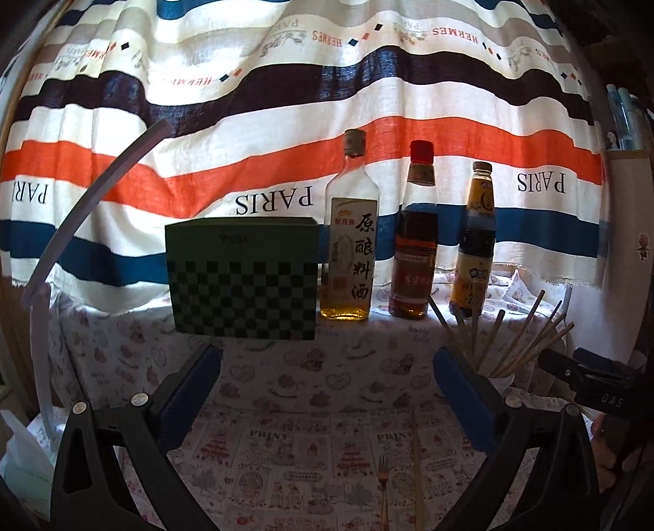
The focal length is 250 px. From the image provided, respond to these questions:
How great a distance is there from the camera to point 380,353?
32.3 cm

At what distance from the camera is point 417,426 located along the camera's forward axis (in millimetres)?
304

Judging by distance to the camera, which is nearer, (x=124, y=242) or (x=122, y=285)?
(x=124, y=242)

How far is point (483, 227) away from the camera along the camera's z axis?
1.049 feet

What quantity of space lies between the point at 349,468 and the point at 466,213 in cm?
39.0

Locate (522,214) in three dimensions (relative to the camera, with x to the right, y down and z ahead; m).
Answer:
(0.365, -0.099, 0.363)

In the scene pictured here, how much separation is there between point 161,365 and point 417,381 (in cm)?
38.6

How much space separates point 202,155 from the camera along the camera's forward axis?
0.917ft

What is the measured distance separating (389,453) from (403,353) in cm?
14.3

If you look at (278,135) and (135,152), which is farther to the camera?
(278,135)

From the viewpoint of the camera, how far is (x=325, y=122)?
353 millimetres

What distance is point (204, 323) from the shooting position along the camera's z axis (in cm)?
26.7

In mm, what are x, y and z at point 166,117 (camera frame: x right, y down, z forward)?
(-244, -230, 281)

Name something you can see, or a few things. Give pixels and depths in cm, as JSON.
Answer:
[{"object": "green checkered box", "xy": [244, 278], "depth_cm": 25.8}, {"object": "striped curtain", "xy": [285, 101], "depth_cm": 28.3}]

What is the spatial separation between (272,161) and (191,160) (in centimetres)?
11.5

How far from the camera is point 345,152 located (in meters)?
0.307

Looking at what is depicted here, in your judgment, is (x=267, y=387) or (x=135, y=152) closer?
(x=135, y=152)

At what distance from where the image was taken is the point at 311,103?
31.6 cm
